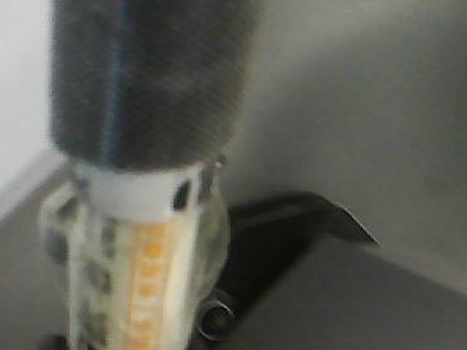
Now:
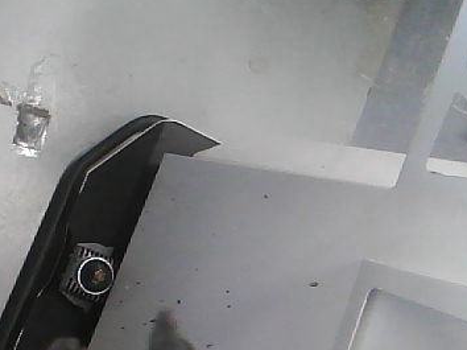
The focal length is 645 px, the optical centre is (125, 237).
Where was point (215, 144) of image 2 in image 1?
[371, 241]
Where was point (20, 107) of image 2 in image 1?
hidden
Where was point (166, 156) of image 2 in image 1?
[325, 235]
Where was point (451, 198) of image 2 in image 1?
out of view
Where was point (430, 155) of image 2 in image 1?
out of view
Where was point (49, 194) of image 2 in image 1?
hidden
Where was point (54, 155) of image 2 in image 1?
hidden
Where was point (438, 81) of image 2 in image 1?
out of view
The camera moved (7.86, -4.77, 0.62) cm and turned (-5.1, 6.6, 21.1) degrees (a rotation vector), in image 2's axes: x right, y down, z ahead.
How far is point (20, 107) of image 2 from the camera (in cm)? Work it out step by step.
In image 1: hidden, so can't triangulate
Depth by eye ≈ 100.2 cm
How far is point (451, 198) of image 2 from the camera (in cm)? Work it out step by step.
In image 1: out of view, so can't triangulate
Depth by eye ≈ 50.7 cm
